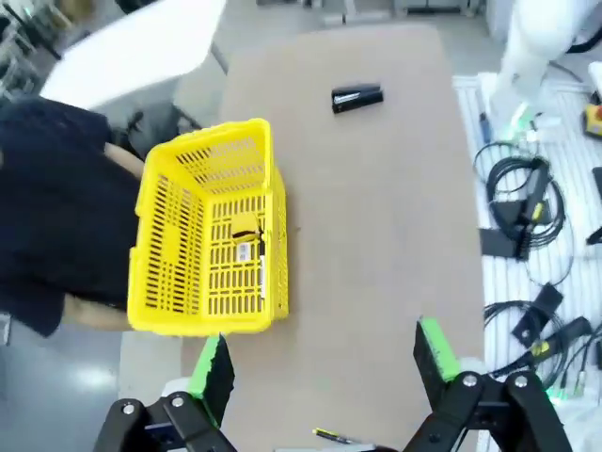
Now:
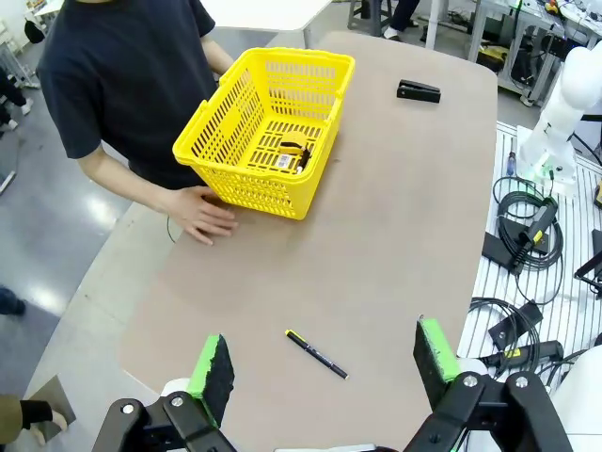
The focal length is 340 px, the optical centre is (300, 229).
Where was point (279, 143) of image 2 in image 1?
[231, 233]
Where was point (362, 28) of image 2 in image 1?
[274, 1]
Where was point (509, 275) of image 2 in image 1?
[518, 265]
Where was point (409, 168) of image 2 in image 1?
[377, 206]
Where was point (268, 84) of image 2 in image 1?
[190, 174]
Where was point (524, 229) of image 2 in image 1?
[521, 207]
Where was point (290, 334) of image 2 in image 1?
[318, 433]
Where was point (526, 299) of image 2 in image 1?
[541, 285]
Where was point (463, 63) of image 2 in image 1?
[395, 31]
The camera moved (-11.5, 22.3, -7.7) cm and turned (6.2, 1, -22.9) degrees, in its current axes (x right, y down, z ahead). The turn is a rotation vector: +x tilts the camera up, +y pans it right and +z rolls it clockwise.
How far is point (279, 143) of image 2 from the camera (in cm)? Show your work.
Same point in image 1: (231, 233)
Lens distortion: small
With the camera's turn undone = (231, 233) rotated by (-6.2, -1, 22.9) degrees = (221, 240)
Disparity in y = 240 - 143 = 97 px
Pixels from centre = 240 - 229 = 11 px
Depth = (focal length * move down - pixels from centre * move ahead) / disparity = (340 * 22.3 - 11 * (-7.7)) / 97 = (7582 - (-84.7)) / 97 = 7666.7 / 97 = 79.0 cm
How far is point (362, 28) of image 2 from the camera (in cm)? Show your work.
Same point in image 1: (274, 1)
Lens distortion: too large to triangulate
Depth by eye: about 256.5 cm
